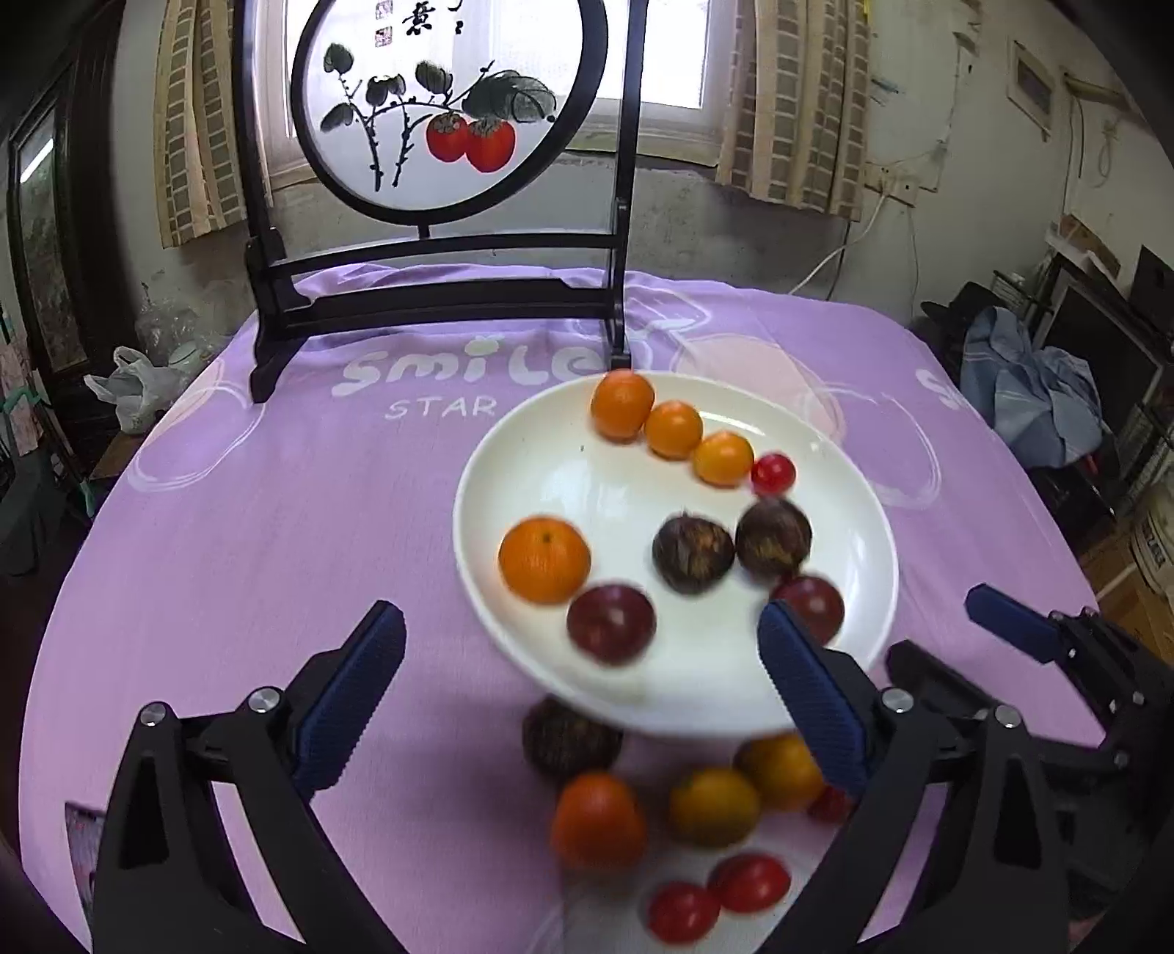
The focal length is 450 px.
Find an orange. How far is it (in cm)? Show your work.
Pixel: (544, 558)
Edges: (498, 560), (591, 560)
Span in the image = 591 − 498 = 93 px
Physical span ≈ 4.4 cm
Depth = focal length × physical span ÷ span in the image = 450 × 4.4 ÷ 93 = 21.3 cm
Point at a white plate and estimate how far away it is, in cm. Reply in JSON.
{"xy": [698, 680], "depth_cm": 19.5}
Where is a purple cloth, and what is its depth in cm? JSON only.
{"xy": [250, 531], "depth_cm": 24.0}
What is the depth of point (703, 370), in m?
0.377
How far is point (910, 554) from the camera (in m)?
0.250
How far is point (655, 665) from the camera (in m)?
0.201
